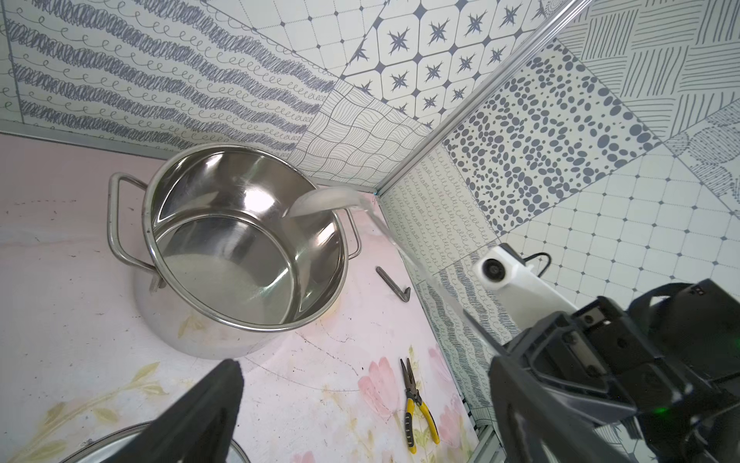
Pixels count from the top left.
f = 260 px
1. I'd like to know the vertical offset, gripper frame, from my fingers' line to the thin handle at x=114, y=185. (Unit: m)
Up 0.007 meters
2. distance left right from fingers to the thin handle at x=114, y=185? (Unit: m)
Left 0.242 meters
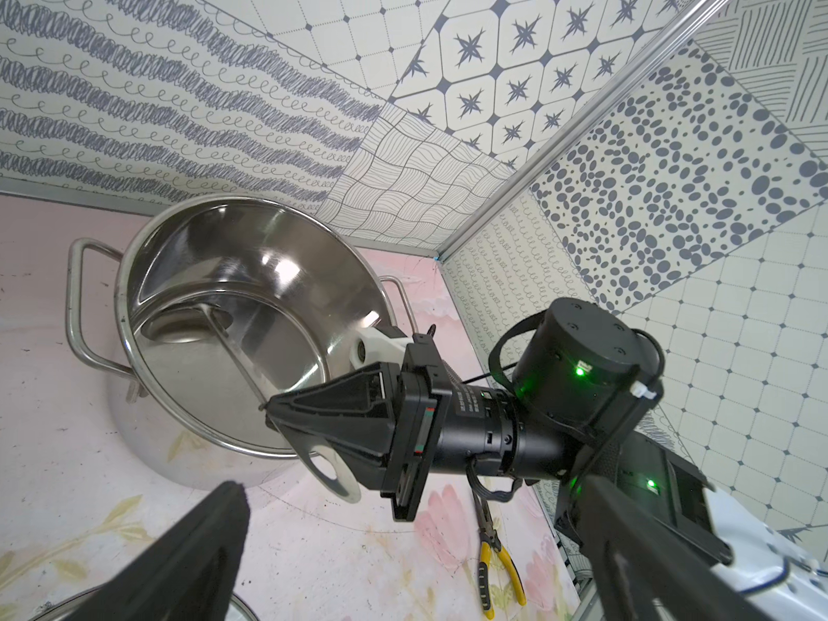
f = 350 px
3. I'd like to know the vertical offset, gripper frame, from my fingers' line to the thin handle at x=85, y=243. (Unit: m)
Up 0.009 meters
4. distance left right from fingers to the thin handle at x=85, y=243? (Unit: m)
Left 0.239 meters
